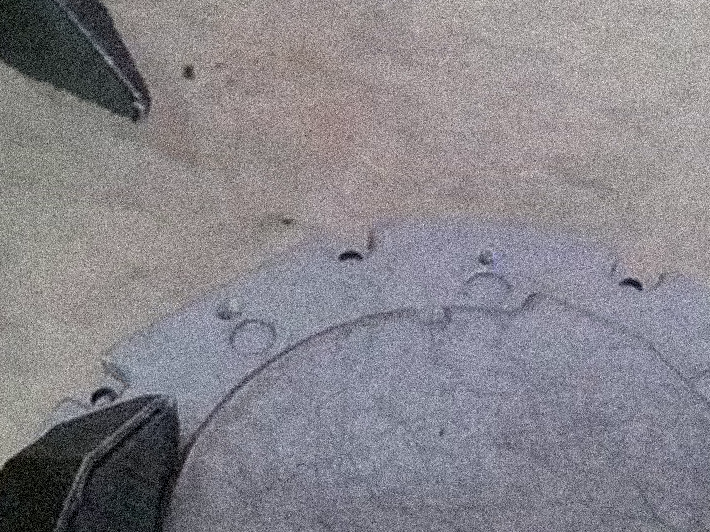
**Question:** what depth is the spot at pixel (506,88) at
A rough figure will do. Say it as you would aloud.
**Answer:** Two hundred one millimetres

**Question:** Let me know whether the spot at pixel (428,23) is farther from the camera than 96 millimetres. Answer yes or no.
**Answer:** Yes

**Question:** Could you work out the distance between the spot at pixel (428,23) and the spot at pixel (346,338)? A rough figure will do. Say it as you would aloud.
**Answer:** One hundred twenty-four millimetres

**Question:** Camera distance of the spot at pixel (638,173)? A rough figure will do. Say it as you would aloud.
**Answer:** One hundred eighty-four millimetres

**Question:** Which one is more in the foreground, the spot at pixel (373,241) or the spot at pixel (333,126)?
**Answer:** The spot at pixel (373,241)

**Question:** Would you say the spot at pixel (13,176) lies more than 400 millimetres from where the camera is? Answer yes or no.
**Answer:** No

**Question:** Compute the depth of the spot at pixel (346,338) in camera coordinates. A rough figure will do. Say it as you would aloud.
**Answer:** One hundred five millimetres

